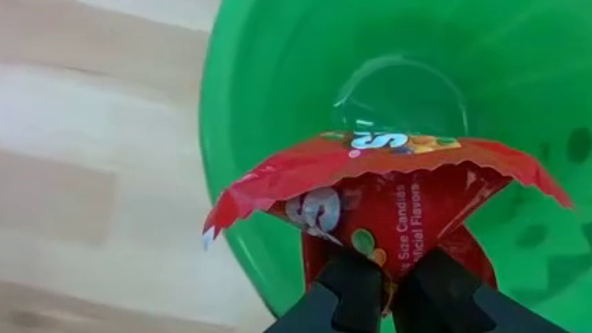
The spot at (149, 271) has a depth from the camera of 10.6 inches.
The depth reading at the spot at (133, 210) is 10.5 inches.
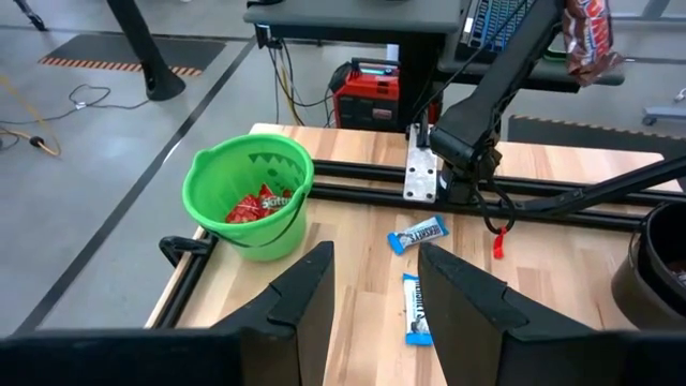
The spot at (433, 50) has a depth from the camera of 28.6 inches.
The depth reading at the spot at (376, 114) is 67.7 inches.
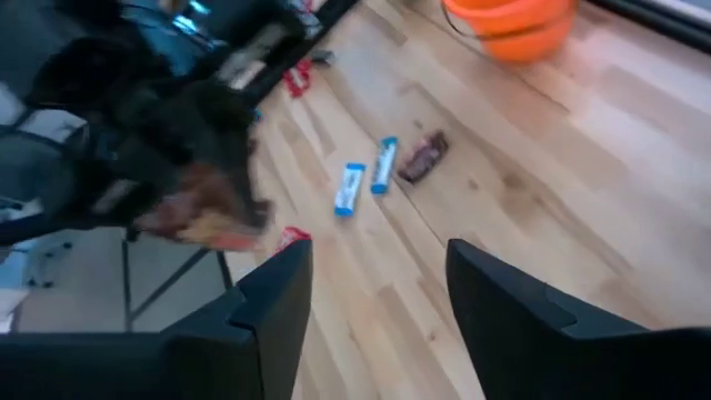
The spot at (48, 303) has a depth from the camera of 127.9 inches.
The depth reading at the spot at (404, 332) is 18.5 inches.
